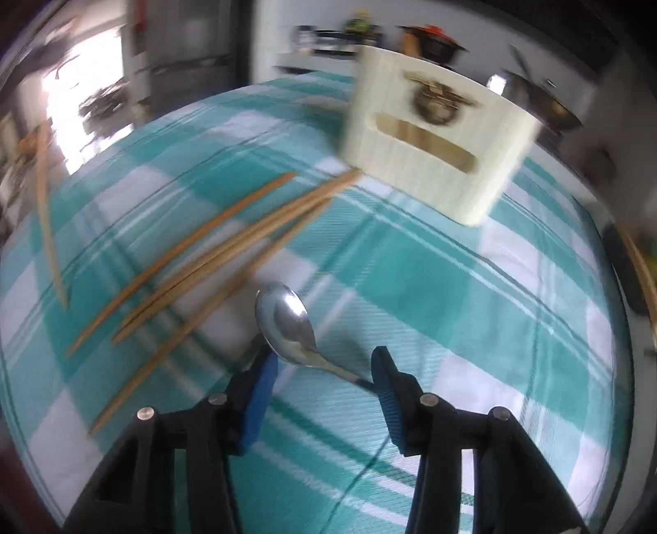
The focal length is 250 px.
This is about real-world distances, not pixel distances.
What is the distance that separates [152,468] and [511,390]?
0.19 meters

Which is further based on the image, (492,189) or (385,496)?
(492,189)

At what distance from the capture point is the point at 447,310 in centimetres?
15.2

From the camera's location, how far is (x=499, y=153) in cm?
13.8

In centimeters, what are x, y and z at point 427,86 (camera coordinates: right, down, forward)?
(7.7, -14.8, 13.3)

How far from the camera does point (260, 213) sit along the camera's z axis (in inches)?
7.06

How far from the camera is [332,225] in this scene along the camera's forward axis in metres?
0.18

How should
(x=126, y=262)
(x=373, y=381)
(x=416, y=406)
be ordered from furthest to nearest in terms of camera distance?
(x=126, y=262) > (x=373, y=381) > (x=416, y=406)

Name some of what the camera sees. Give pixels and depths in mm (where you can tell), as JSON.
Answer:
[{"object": "holder", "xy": [435, 140], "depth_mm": 165}, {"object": "metal spoon", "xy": [288, 325]}]

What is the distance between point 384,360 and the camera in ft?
0.34

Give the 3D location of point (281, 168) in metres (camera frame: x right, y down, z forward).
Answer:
(-0.040, -0.109, 0.217)

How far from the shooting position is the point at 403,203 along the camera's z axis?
8.24 inches

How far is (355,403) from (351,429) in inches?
0.54

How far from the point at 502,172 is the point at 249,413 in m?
0.23

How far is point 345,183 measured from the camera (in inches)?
8.11

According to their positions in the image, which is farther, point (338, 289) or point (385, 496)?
point (338, 289)

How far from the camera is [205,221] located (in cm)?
17.1

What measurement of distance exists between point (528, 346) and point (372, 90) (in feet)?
0.78
